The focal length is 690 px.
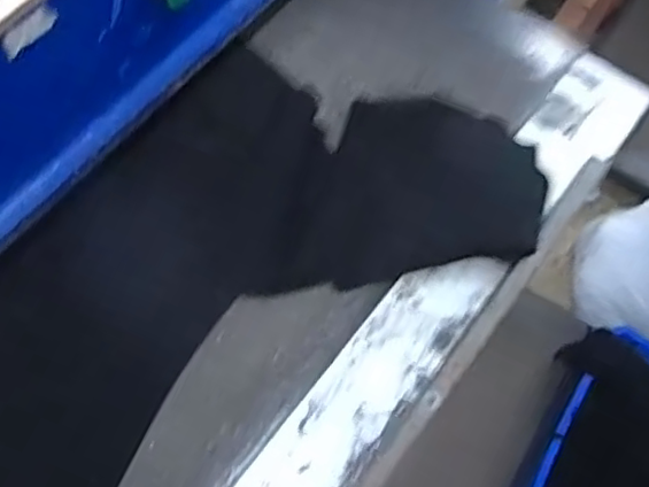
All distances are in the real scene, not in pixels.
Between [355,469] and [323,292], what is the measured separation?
0.191 meters

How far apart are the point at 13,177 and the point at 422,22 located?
634 millimetres

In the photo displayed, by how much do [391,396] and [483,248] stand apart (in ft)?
0.689

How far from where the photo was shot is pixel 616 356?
1.691 meters

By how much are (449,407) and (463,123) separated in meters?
0.760

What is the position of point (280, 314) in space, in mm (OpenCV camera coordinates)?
(-51, 78, 767)

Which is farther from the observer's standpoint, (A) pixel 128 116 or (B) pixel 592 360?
(B) pixel 592 360

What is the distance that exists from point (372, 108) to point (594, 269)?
1.263 meters

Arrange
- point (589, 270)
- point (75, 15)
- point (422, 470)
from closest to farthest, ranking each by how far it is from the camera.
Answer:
point (75, 15), point (422, 470), point (589, 270)

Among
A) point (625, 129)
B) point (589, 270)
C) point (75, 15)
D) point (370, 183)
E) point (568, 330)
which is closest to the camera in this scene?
point (75, 15)

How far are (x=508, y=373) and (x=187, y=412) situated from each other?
1.025m

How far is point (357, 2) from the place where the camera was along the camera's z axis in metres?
1.021

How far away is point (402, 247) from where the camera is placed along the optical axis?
835 millimetres

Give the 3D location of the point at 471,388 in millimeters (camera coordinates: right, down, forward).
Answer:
(298, 307, 1529)

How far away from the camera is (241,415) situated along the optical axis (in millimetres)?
709

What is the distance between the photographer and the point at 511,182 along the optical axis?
35.28 inches

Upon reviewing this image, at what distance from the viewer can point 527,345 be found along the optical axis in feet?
5.402

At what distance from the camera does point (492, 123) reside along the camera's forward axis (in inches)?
37.45

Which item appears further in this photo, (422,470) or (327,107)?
(422,470)

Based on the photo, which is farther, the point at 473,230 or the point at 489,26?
the point at 489,26

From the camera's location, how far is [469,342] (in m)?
0.813

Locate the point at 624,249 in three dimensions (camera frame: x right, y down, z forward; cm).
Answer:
(74.9, 1.9, 194.9)

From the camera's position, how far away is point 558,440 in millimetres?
1529
